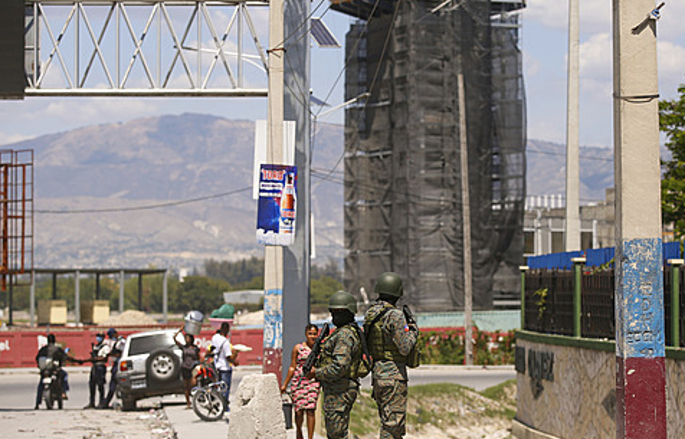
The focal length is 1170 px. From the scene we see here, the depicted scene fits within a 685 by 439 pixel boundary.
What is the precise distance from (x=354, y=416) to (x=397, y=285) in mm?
14902

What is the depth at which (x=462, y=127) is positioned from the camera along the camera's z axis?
48.9 m

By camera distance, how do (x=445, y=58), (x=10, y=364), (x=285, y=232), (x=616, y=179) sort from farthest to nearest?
(x=445, y=58)
(x=10, y=364)
(x=285, y=232)
(x=616, y=179)

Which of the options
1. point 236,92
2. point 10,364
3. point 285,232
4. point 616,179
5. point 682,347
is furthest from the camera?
point 10,364

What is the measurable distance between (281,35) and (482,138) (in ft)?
180

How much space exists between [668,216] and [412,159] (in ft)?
125

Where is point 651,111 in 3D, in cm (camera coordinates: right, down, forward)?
(249, -87, 944)

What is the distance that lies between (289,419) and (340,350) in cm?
883

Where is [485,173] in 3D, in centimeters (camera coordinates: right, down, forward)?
(944, -304, 7721)

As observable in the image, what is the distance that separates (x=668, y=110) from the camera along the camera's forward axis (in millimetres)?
39273

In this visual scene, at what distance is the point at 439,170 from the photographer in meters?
75.5

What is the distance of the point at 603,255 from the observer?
62.3 feet

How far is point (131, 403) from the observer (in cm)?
2859

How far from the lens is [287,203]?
22.1 meters

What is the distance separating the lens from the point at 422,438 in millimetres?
27225

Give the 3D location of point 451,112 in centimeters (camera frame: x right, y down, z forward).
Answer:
(696, -682, 7505)

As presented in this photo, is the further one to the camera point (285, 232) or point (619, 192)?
point (285, 232)

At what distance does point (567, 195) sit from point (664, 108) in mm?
14107

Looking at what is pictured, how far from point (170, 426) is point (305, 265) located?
16.5 feet

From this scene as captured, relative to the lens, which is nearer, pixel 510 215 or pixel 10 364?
pixel 10 364

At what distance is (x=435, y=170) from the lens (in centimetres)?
7558

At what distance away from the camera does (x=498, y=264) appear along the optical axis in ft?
256

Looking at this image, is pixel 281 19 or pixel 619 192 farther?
pixel 281 19
